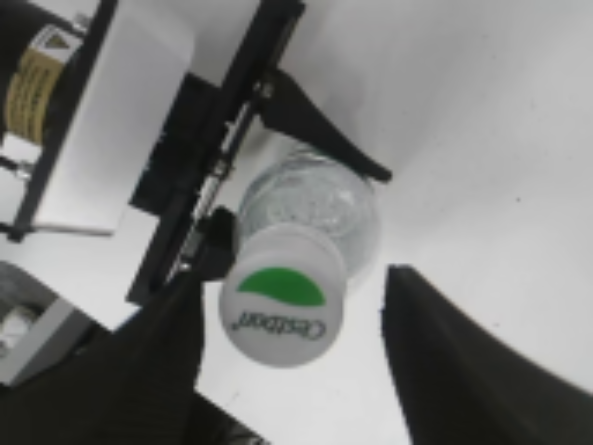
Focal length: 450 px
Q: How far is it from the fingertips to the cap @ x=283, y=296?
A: around 0.014 m
